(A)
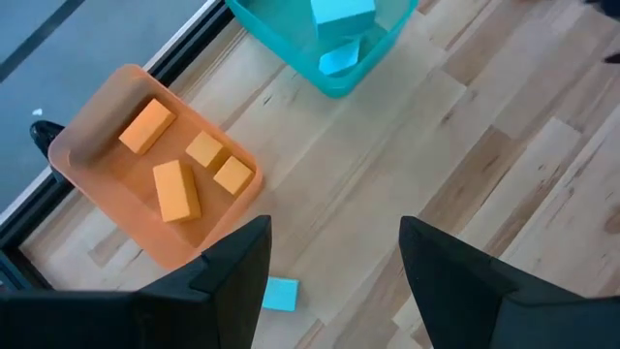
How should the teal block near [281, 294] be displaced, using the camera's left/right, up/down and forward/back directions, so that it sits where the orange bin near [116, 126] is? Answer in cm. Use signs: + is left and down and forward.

[18.9, -17.2, 4.0]

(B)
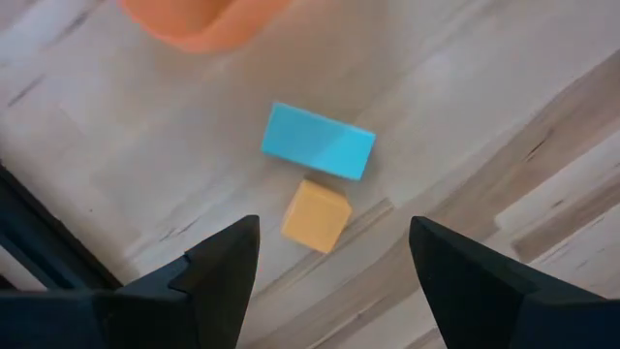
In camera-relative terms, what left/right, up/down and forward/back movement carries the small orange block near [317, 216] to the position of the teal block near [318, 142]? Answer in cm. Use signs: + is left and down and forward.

[-0.1, -4.0, 0.1]

